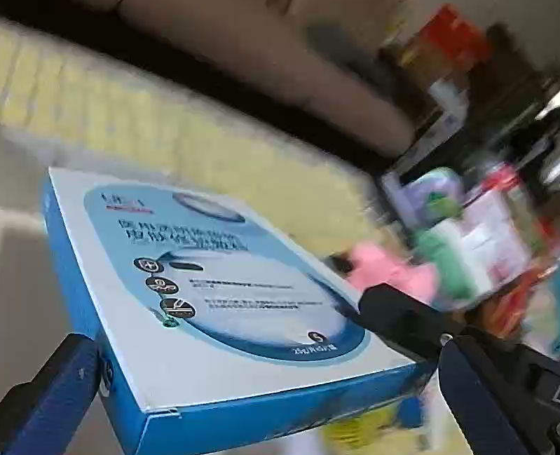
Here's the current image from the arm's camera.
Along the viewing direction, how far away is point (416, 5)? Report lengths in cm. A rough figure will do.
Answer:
around 211 cm
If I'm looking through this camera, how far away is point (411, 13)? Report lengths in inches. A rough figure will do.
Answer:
around 84 in
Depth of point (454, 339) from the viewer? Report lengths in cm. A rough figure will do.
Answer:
around 11 cm
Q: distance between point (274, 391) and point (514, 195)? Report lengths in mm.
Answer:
around 944 mm
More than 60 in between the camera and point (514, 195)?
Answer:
no
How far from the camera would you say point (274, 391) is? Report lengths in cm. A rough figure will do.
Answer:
around 11 cm
